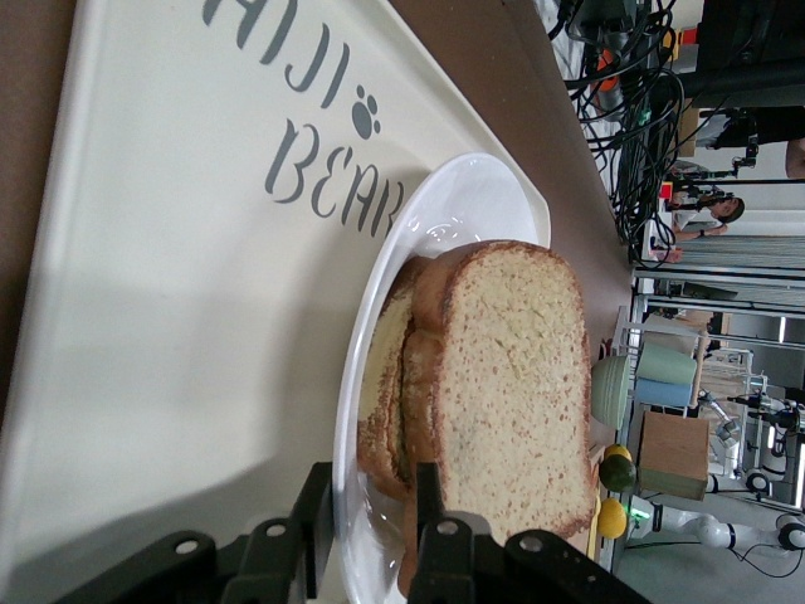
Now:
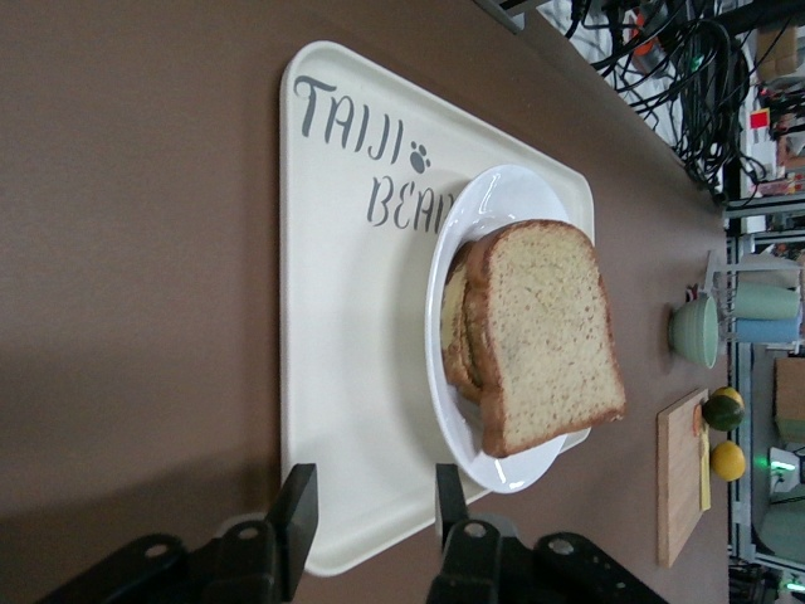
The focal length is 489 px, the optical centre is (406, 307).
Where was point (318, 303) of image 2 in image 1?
[135, 330]
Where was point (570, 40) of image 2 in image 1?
[551, 43]
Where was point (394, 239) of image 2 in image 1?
[306, 232]
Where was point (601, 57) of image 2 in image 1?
[571, 77]
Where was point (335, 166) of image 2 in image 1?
[217, 74]
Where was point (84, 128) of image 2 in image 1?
out of view
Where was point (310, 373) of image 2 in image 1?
[88, 474]
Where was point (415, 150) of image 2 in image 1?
[362, 100]
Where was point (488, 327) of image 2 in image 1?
[438, 397]
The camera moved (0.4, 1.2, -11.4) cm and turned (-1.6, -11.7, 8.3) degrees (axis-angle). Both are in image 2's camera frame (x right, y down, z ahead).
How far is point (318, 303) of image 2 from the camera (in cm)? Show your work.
In image 1: (135, 330)
Lens distortion: small
Without the rotation = (135, 330) rotated by (1.6, 11.7, -8.3) degrees = (258, 344)
Parallax in x = 258 - 318 = -60 px
Pixels from centre = 258 - 406 = -148 px
Depth = (focal length × move right - pixels from centre × move ahead) / parallax = (489 × 0.4 - (-148) × (-11.4)) / (-60) = (195.6 - 1687.2) / (-60) = -1491.6 / (-60) = 24.9 cm
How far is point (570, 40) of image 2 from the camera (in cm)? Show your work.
In image 1: (551, 43)
Lens distortion: small
Without the rotation = (551, 43) rotated by (1.6, 11.7, -8.3) degrees = (625, -25)
Parallax in y = -25 - 40 = -65 px
Pixels from centre = -25 - 307 = -332 px
Depth = (focal length × move down - pixels from centre × move ahead) / parallax = (489 × 1.2 - (-332) × (-11.4)) / (-65) = (586.8 - 3784.8) / (-65) = -3198 / (-65) = 49.2 cm
